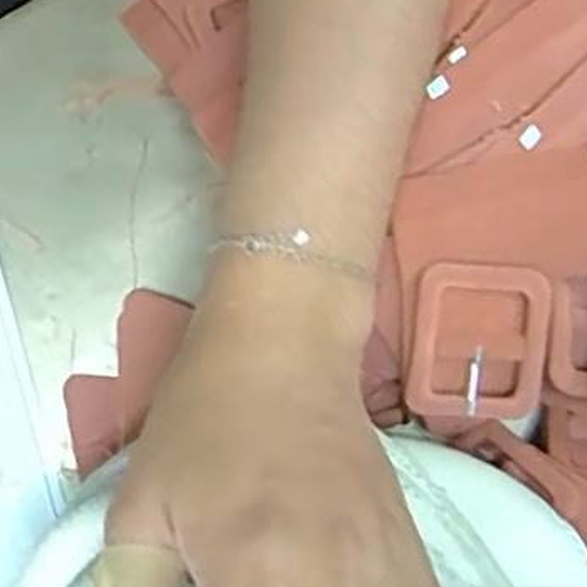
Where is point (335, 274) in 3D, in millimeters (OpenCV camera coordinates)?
(12, -5, 281)

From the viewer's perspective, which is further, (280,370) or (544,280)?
(544,280)

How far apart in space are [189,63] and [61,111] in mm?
53

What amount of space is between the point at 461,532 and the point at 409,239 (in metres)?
0.094

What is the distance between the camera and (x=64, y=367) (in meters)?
0.355

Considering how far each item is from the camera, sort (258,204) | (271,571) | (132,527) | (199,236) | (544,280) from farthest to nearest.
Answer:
(199,236)
(544,280)
(258,204)
(132,527)
(271,571)

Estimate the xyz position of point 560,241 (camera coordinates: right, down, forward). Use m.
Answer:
(0.089, -0.017, 0.329)

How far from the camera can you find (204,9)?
355mm

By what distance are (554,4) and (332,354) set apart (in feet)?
0.532

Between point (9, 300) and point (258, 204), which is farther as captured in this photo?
point (9, 300)

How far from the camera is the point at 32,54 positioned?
1.209ft

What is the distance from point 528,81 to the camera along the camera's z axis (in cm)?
34.2

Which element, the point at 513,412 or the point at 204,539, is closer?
the point at 204,539

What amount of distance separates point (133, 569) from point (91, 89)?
0.636 feet

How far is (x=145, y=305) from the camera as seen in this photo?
360mm

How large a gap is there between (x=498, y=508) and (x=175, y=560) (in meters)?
0.121

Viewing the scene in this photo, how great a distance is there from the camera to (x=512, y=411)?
338 mm

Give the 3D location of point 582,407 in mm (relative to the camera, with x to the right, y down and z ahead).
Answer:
(103, 41, 352)

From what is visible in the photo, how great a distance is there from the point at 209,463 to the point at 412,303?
0.108m

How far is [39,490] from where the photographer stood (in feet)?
1.138

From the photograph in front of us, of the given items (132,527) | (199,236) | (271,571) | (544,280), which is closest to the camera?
(271,571)

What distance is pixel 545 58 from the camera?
1.131 ft

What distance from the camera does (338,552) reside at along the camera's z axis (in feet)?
0.781
